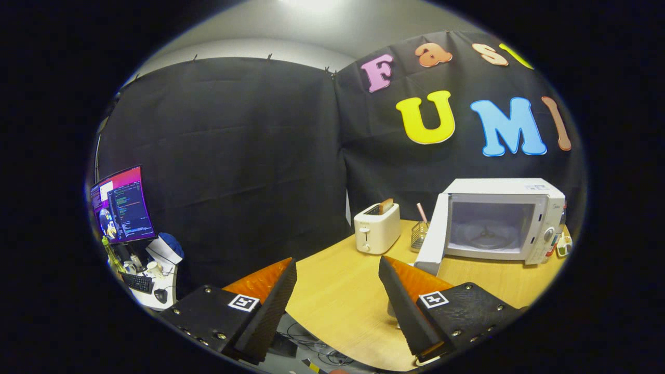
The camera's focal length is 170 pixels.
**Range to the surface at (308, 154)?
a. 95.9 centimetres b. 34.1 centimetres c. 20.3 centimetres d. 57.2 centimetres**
a

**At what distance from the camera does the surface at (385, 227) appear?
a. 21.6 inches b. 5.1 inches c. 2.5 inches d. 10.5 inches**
a

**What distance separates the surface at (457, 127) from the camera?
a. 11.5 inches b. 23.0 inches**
b

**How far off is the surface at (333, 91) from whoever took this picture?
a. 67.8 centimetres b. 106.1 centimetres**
b

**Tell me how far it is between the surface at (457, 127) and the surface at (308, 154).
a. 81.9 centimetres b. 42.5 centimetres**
a

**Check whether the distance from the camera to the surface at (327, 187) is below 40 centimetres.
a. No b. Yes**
a

